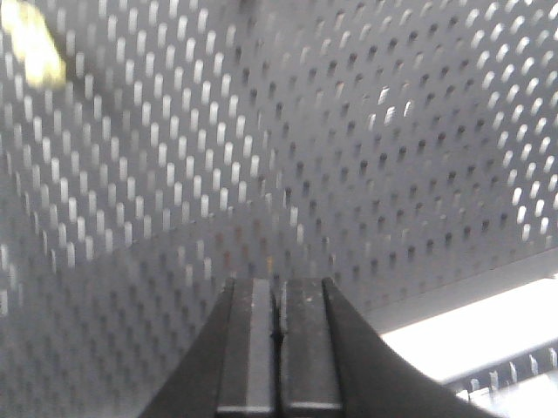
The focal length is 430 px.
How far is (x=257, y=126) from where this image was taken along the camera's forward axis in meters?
0.34

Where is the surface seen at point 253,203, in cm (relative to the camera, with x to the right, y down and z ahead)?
(-2.0, 0.6, 34.7)

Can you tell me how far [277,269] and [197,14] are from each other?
209 millimetres

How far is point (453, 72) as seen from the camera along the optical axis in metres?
0.34

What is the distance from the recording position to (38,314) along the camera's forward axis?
354 millimetres

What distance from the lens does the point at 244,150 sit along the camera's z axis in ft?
1.12

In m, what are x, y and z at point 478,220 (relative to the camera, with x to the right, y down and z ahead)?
(0.164, 0.021, 0.356)

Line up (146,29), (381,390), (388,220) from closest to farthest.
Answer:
(381,390) → (146,29) → (388,220)

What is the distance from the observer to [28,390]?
363 millimetres

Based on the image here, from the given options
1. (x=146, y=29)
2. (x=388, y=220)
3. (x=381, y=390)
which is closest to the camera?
(x=381, y=390)

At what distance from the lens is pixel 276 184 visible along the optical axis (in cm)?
34.6

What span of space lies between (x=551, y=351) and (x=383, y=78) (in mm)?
255

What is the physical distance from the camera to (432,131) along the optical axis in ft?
1.13

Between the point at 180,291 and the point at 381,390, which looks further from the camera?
the point at 180,291

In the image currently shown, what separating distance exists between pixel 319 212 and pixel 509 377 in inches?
7.86

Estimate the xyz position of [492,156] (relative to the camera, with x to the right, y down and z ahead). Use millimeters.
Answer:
(171, -32, 349)

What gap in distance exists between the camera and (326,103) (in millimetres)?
340

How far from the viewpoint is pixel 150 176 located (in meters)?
0.34

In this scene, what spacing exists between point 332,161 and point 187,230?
12.9 centimetres

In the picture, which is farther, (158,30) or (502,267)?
(502,267)

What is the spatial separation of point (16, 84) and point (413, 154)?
30.8 cm

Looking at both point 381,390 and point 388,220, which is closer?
point 381,390

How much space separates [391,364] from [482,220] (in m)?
0.32
